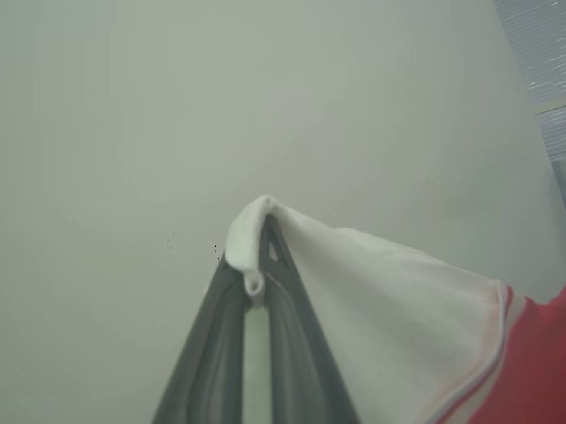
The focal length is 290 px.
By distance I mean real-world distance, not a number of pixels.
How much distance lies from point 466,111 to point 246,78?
1.866 feet

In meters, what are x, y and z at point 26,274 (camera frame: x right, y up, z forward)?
(-0.404, -0.099, 0.426)

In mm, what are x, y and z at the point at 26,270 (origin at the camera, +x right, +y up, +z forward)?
(-404, -92, 424)

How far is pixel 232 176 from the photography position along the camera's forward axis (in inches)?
21.23

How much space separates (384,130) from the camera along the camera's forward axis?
656mm

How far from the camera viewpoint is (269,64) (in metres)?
0.58

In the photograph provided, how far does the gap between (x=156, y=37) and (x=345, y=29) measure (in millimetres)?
413

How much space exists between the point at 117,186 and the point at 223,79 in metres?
0.28

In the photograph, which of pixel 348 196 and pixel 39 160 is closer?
pixel 39 160

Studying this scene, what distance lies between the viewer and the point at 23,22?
435 mm

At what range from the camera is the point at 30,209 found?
42.9cm

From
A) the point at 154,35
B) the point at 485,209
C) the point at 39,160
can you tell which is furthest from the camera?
the point at 485,209

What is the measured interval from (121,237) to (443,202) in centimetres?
68.9

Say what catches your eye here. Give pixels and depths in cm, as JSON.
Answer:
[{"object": "plain pale wall", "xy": [68, 118], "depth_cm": 45.5}]

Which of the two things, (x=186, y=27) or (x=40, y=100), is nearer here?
(x=40, y=100)

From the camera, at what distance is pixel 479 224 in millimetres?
721

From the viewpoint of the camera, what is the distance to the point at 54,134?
1.465 feet

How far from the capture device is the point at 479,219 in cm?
72.3
